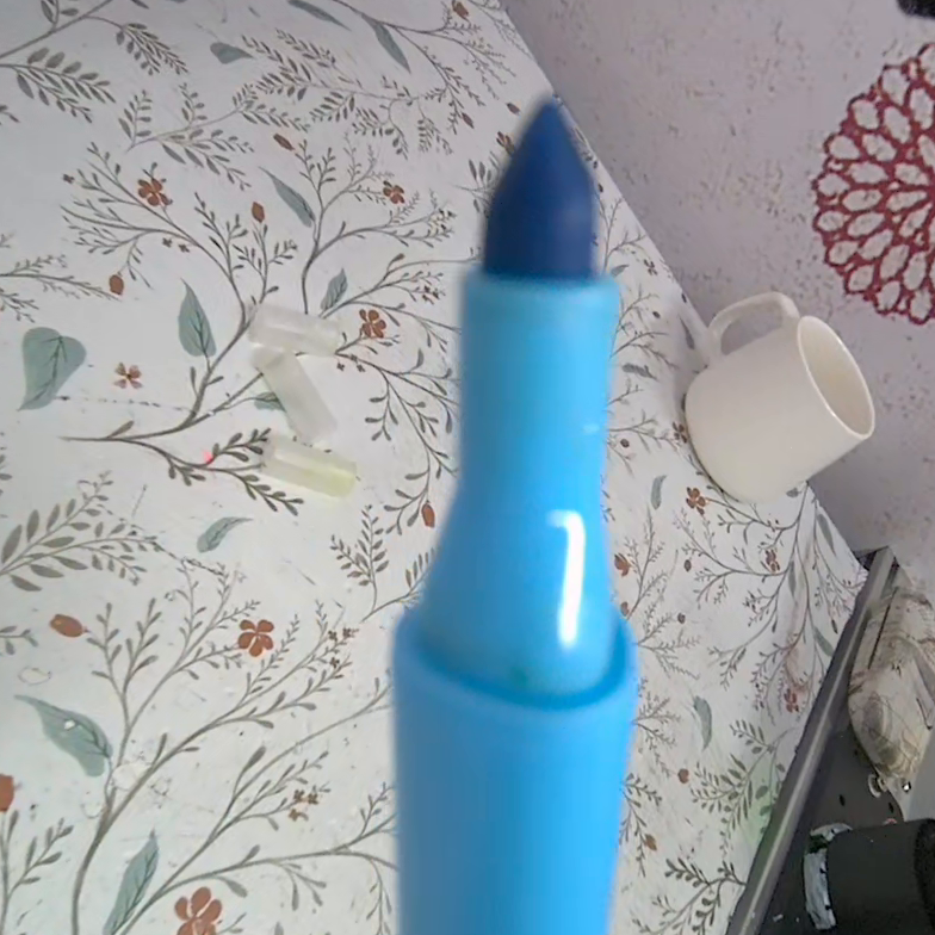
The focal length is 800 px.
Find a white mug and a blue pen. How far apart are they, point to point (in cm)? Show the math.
White mug: at (780, 422), depth ~ 48.7 cm
Blue pen: at (513, 620), depth ~ 4.9 cm
Gap across the image ~ 18.0 cm
Depth gap = 48.7 - 4.9 = 43.8 cm
Straight-line distance = sqrt(gap across the image**2 + depth gap**2) = sqrt(18.0**2 + 43.8**2) = 47.4 cm
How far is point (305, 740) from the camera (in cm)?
28.1
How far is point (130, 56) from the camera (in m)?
0.34
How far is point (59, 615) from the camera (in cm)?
24.6
